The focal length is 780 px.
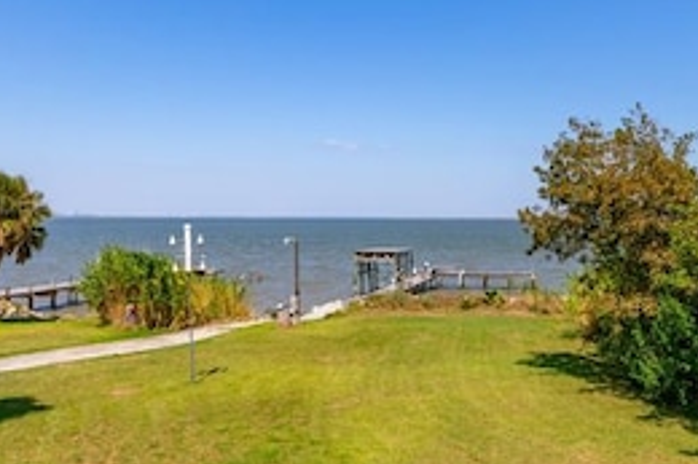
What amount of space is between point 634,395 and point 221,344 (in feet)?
44.9

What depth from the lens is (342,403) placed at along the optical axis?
1719cm

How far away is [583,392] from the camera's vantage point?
702 inches

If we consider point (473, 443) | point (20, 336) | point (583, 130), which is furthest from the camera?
point (20, 336)

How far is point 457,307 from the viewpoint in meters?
34.5

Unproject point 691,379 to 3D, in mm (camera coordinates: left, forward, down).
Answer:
(-7585, 16317, 3273)

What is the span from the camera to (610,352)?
2076cm

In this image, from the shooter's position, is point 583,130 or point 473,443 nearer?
point 473,443

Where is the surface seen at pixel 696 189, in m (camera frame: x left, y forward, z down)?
(-7.59, 16.04, -0.92)

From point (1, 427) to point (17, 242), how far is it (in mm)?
26048

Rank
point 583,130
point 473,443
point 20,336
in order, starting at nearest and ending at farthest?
point 473,443 < point 583,130 < point 20,336

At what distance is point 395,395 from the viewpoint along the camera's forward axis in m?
17.7

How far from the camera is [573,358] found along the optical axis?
22.0 m

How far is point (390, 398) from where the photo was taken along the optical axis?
17421mm

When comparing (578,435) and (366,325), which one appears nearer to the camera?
(578,435)

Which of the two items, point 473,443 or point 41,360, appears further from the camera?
point 41,360

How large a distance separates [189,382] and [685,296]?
12.1 m

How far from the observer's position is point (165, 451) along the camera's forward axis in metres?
14.3

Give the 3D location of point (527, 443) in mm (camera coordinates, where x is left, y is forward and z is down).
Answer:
(-3321, 13918, 3890)

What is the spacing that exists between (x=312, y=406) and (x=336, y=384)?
74.1 inches

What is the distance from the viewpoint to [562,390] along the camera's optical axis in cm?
1806

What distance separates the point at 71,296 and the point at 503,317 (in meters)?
35.7

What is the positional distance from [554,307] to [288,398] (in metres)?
18.0
